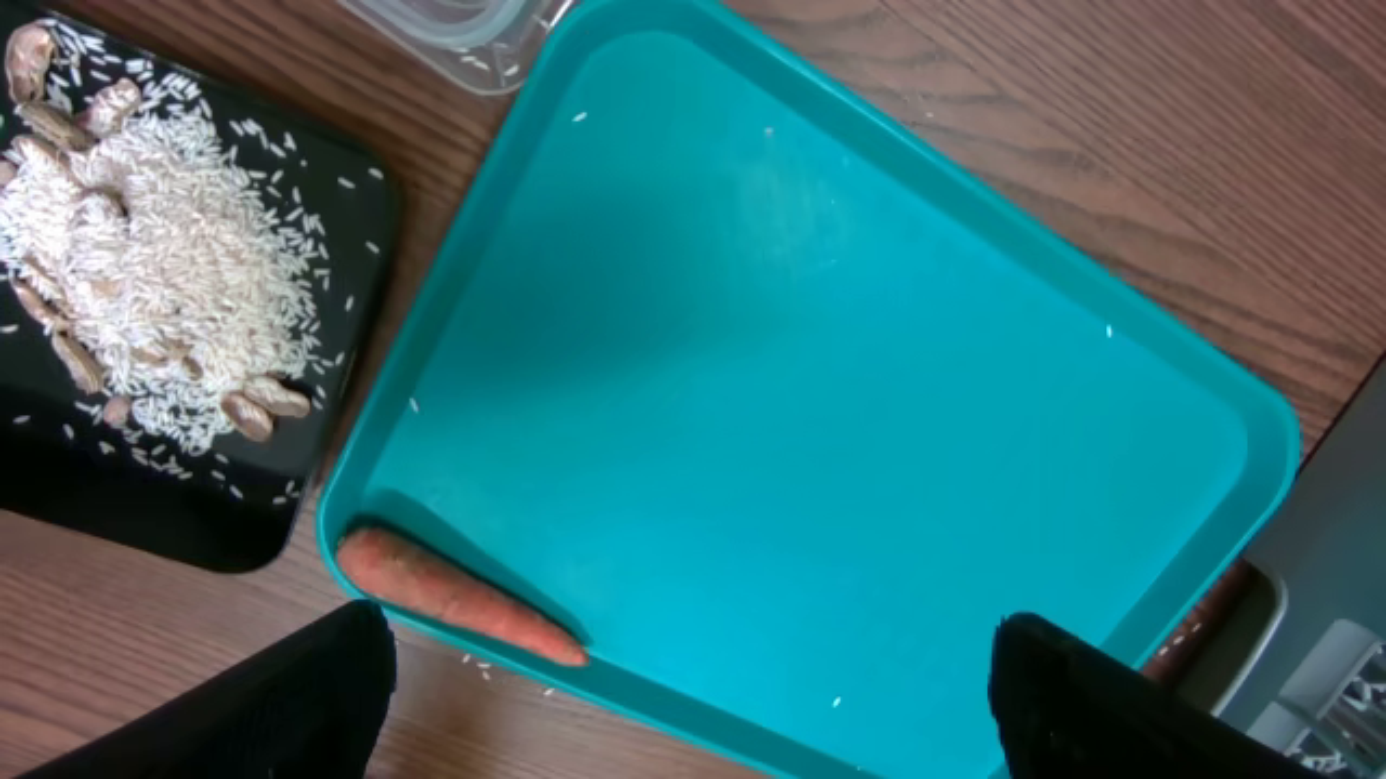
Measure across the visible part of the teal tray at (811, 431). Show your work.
Actual size ≈ 30.0 cm
Edge pixels: (621, 708), (976, 179)
Apparent size = √((976 - 621)² + (708 - 179)²) = 637 px
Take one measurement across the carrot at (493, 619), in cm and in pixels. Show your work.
Actual size ≈ 12.9 cm
Edge pixels: (340, 543), (584, 665)
Apparent size = √((584 - 340)² + (665 - 543)²) = 273 px
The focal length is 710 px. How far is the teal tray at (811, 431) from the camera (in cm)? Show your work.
Distance = focal length × actual size / apparent size = 710 × 30.0 / 637 = 33.4 cm
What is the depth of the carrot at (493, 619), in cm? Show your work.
Distance = focal length × actual size / apparent size = 710 × 12.9 / 273 = 33.5 cm
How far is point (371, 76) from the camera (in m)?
0.272
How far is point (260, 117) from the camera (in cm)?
26.9
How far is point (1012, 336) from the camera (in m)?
0.326
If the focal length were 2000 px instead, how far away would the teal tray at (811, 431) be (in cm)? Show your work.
Distance = focal length × actual size / apparent size = 2000 × 30.0 / 637 = 94.2 cm
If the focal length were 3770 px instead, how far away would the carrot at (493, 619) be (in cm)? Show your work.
Distance = focal length × actual size / apparent size = 3770 × 12.9 / 273 = 178.1 cm
